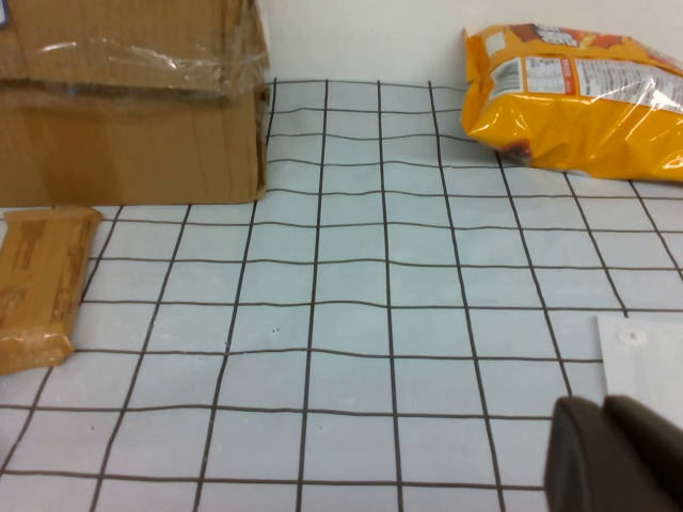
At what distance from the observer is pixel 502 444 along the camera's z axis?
0.339 meters

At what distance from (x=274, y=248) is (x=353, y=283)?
0.211ft

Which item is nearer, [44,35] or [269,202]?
[44,35]

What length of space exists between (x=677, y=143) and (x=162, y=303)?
390mm

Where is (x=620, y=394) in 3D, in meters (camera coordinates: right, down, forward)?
(0.156, 0.069, 0.361)

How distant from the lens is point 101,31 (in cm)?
37.1

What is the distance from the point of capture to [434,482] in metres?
0.323

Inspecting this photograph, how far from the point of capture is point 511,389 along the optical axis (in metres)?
0.364

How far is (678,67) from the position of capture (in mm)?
525

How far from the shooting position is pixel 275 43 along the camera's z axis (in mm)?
603

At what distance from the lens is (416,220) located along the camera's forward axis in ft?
1.557

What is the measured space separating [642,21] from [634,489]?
0.604 m

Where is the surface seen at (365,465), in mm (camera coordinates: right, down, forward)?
(13, 99, 328)

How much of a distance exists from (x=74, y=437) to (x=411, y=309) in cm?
20.5

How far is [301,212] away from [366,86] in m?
0.195

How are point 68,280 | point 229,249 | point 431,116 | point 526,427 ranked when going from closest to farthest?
point 526,427, point 68,280, point 229,249, point 431,116

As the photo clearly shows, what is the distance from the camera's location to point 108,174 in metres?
0.453

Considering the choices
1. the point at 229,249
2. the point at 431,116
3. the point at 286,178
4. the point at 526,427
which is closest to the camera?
the point at 526,427

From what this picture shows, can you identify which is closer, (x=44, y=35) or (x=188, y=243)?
(x=44, y=35)

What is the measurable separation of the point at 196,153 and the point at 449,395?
23.4cm

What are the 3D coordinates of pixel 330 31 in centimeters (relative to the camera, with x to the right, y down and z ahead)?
(-0.8, -21.8, 59.5)

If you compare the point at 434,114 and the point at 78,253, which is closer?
the point at 78,253

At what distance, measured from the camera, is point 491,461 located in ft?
1.090
